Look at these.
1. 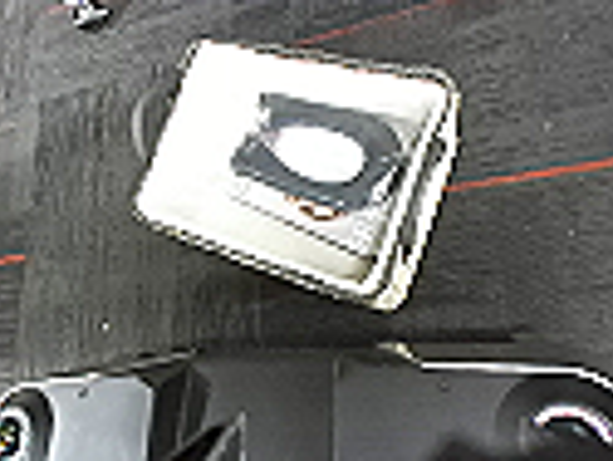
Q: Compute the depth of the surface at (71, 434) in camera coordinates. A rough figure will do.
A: 45 centimetres
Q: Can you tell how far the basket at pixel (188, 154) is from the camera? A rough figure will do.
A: 66 centimetres
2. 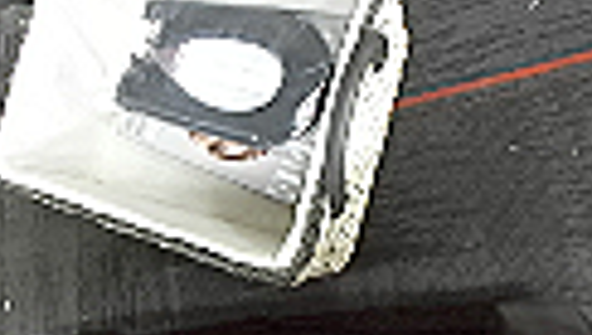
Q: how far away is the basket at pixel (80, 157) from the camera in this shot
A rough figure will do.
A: 54 centimetres
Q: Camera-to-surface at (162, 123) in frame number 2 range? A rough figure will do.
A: 51 centimetres
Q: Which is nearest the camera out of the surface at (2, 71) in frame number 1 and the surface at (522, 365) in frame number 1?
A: the surface at (522, 365) in frame number 1
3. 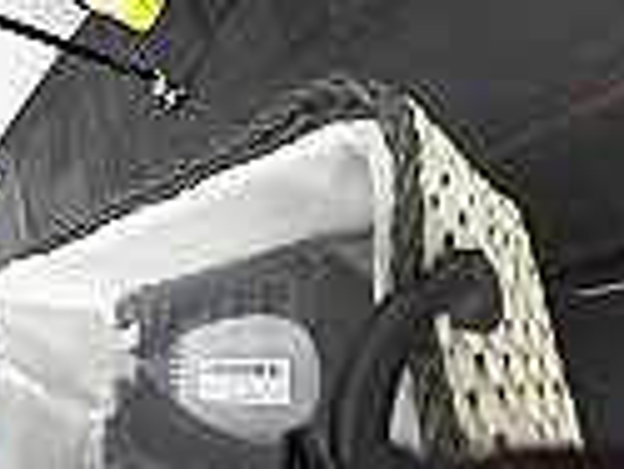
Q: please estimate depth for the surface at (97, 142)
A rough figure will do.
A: 137 centimetres
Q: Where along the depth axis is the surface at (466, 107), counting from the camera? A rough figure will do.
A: 76 centimetres
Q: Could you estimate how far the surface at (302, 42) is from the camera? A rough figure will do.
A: 94 centimetres
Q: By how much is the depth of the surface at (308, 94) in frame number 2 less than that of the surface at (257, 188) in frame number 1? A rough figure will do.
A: 25 centimetres
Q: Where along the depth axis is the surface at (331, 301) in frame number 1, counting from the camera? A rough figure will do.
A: 66 centimetres
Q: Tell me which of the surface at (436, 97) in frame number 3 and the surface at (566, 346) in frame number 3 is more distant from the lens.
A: the surface at (436, 97) in frame number 3
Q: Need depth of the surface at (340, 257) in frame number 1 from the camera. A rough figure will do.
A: 64 centimetres
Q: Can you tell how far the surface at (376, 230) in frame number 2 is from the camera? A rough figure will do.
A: 47 centimetres
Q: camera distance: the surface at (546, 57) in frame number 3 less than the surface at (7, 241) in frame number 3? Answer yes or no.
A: yes
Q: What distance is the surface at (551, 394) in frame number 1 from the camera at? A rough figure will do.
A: 32 centimetres
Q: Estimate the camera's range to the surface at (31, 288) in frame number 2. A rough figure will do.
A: 61 centimetres
